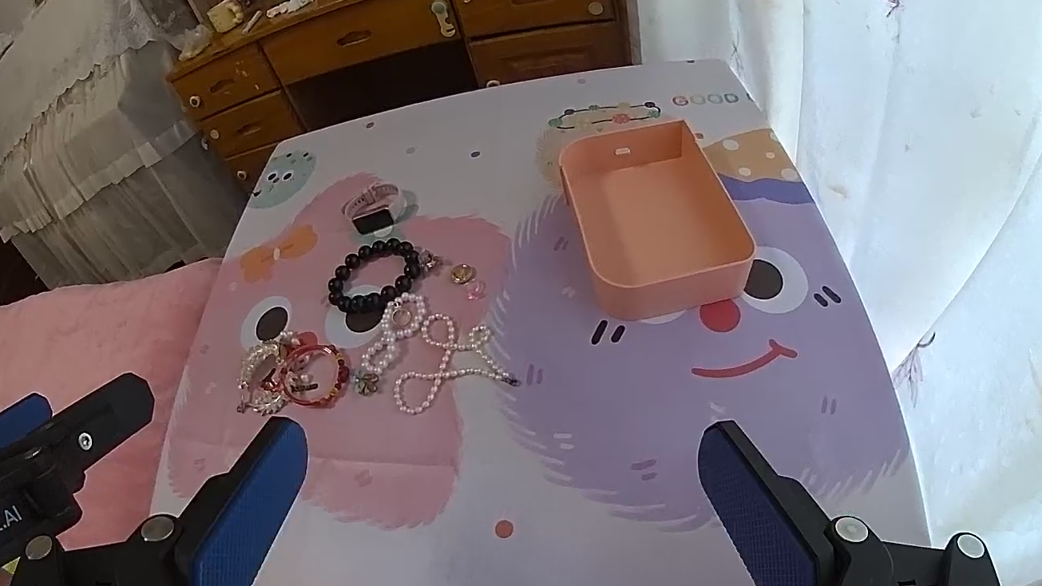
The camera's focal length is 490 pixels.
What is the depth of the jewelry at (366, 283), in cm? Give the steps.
Real span ≈ 9.8 cm
Edge pixels: (341, 310), (408, 242)
Span in the image = sqrt((408 - 341)^2 + (310 - 242)^2) = 95 px
Depth = focal length * real span / span in the image = 490 * 9.8 / 95 = 50.5 cm
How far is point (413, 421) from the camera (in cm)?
38.9
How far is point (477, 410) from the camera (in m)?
0.384
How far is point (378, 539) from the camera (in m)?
0.334
